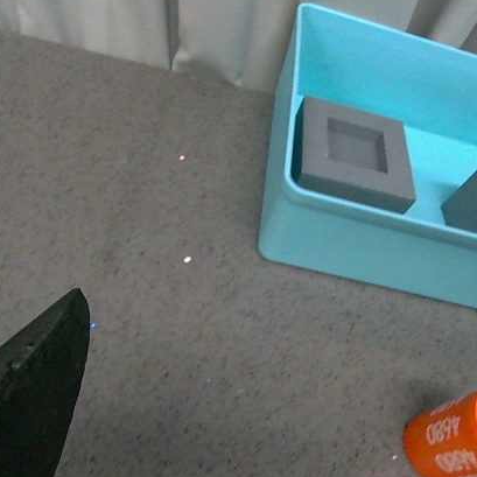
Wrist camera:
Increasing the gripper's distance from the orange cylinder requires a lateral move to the left.
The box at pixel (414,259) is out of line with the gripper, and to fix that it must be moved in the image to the left.
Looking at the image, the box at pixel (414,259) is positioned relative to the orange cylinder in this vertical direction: up.
